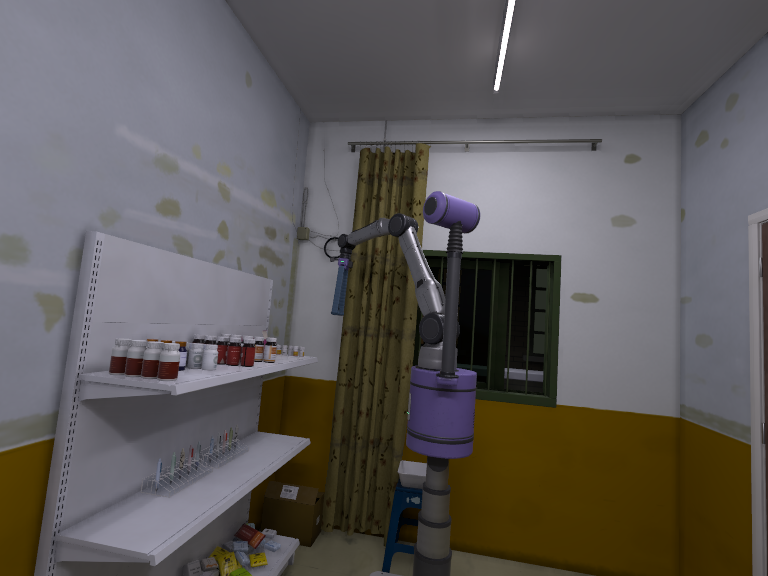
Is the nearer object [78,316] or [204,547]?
[78,316]

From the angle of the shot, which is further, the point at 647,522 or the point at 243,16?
the point at 647,522

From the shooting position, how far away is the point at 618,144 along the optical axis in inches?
101.00

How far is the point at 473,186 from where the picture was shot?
2706mm

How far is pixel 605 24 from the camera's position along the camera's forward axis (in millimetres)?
1852

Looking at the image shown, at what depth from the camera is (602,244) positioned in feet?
8.258

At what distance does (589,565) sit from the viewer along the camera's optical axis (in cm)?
233.8

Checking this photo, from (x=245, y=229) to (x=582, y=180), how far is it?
2.170 m

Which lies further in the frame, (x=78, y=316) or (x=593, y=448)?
(x=593, y=448)

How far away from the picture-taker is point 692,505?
2.170 metres

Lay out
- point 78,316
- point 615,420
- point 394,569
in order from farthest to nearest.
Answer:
point 615,420 > point 394,569 > point 78,316

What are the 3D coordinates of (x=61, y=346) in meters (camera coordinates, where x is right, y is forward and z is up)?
(-0.990, 1.192, -0.180)

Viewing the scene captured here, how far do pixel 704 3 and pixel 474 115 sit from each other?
4.190 ft

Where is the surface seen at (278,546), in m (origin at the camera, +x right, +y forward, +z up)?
(-0.573, 2.108, -1.404)

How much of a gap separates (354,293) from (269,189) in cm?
86.4

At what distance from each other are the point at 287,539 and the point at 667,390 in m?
2.421

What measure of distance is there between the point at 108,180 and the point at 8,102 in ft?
1.074

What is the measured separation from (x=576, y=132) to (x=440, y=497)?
2415 millimetres

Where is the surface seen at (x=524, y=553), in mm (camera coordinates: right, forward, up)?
(871, 2407, -1646)

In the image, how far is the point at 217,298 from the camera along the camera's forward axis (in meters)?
1.882

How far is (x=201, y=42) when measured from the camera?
173.2cm

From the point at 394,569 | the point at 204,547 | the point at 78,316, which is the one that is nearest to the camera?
the point at 78,316

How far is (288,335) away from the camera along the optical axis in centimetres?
282.4
